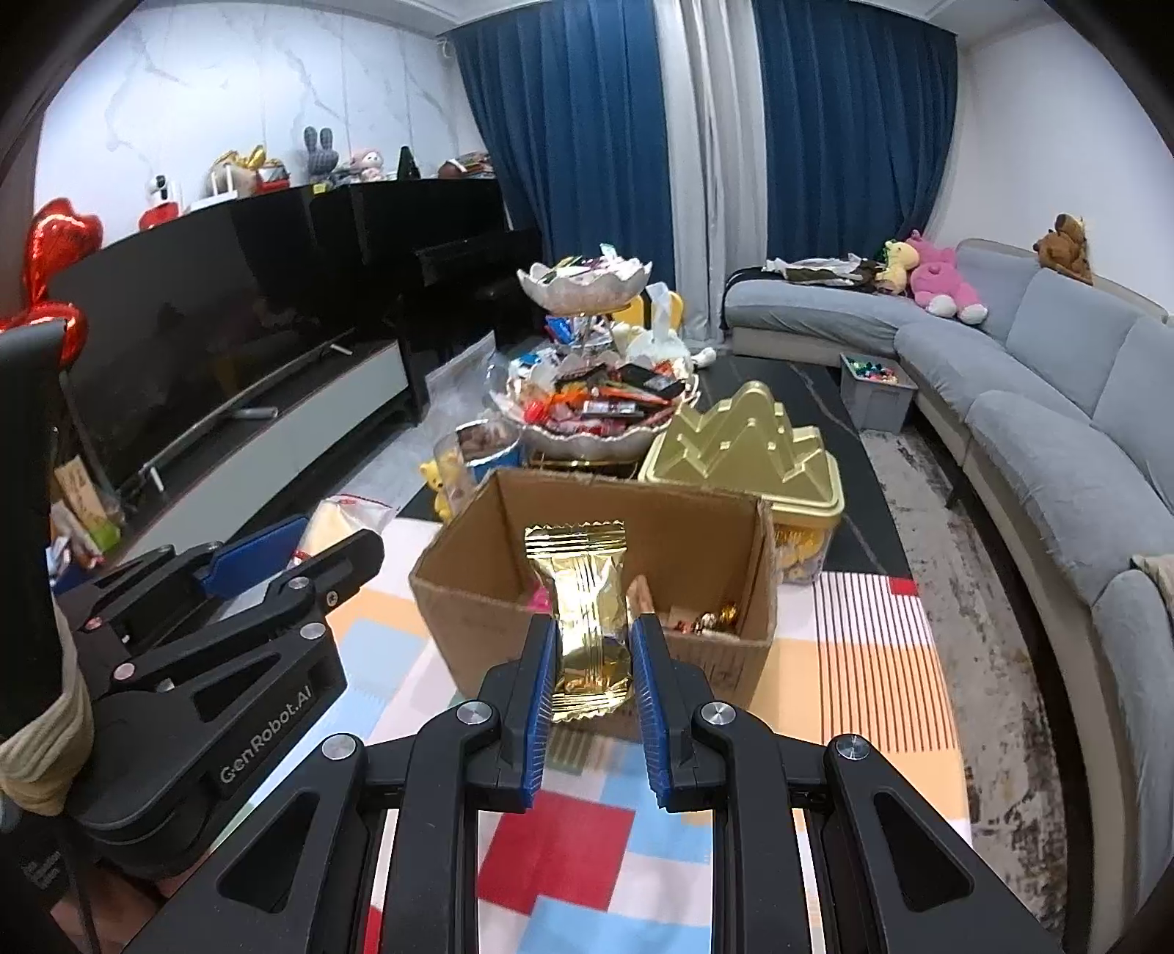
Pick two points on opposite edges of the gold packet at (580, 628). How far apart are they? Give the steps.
Physical size ~ 5.7 cm
Edges: (574, 526), (586, 718)
Size in pixels = sqrt((586 - 574)**2 + (718 - 526)**2) = 192 px
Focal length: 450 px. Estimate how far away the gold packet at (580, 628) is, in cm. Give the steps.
Depth = focal length * physical size / size in pixels = 450 * 5.7 / 192 = 13.4 cm
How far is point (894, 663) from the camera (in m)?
0.35
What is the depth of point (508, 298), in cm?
205.9
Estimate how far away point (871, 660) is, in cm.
36.0
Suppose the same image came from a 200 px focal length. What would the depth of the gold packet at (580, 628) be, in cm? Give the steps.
Depth = focal length * physical size / size in pixels = 200 * 5.7 / 192 = 5.9 cm
